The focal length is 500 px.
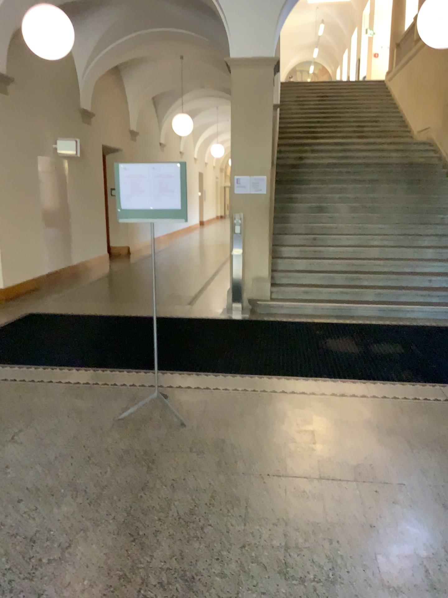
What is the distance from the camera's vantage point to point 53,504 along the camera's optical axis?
8.44 feet

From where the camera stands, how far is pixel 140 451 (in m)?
3.12

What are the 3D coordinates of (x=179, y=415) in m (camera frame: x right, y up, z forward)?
(-0.31, -0.89, 3.61)

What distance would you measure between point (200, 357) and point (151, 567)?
8.64ft

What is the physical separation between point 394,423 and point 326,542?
139 cm

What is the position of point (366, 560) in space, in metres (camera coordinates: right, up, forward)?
(0.63, -1.18, 2.21)

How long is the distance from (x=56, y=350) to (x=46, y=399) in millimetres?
1037

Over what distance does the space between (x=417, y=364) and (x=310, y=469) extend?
2.14m

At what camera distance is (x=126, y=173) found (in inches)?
132

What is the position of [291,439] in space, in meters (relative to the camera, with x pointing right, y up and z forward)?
(0.45, -0.96, 3.28)

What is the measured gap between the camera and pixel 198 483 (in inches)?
109

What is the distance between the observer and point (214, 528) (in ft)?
7.91

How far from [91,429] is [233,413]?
101cm

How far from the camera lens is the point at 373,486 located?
2.74 m

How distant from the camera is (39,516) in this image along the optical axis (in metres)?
2.48

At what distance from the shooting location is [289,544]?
231 cm

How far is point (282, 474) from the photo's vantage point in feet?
9.42
